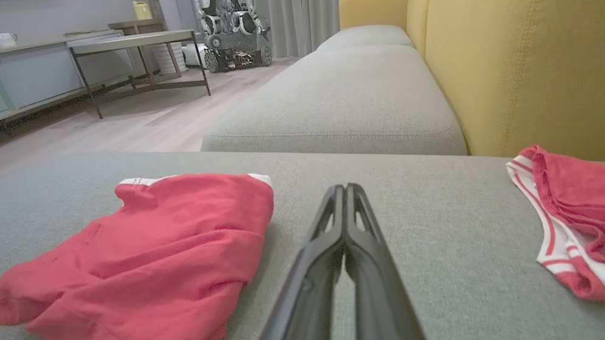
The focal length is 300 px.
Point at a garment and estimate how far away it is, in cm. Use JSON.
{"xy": [125, 297], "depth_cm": 16.6}
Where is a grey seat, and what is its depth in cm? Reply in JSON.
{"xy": [502, 317], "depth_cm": 17.8}
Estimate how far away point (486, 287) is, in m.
0.197
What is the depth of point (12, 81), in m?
1.660
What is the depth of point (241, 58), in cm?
311.4
